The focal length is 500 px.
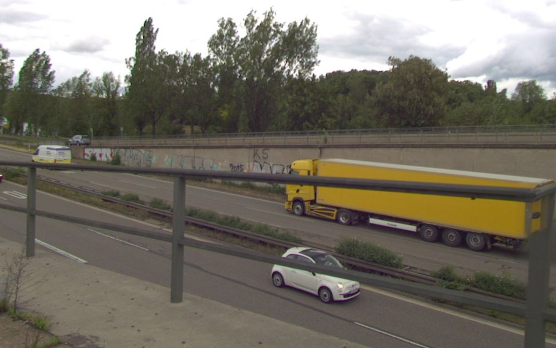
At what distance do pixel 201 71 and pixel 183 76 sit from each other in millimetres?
4358

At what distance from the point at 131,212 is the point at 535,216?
23.4 meters

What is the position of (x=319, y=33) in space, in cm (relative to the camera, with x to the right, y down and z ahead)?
(529, -1765, 6386)

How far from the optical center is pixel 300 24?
65706 mm

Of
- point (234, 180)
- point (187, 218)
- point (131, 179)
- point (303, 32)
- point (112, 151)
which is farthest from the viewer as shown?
point (303, 32)

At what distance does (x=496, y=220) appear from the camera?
26.7 metres

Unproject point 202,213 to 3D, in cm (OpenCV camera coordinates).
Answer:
(-437, 219, 2923)

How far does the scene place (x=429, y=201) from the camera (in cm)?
2903

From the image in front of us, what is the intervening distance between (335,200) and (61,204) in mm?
19732

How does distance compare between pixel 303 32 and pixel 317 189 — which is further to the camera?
pixel 303 32

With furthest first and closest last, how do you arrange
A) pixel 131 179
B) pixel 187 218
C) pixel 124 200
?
pixel 131 179, pixel 124 200, pixel 187 218

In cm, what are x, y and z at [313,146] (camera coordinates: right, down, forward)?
(287, -226, 4139)

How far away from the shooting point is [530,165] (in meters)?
31.2

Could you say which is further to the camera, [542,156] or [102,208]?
[102,208]

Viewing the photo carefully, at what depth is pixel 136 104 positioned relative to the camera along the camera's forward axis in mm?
68002

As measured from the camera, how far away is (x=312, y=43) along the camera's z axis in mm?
63810

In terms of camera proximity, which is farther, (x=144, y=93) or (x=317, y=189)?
(x=144, y=93)

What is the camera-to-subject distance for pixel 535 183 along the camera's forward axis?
1001 inches

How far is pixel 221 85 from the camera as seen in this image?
63703mm

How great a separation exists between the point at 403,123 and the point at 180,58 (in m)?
32.9

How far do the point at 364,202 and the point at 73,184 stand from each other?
28439 mm

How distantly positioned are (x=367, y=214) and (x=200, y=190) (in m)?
19.4

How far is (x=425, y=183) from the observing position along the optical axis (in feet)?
95.5
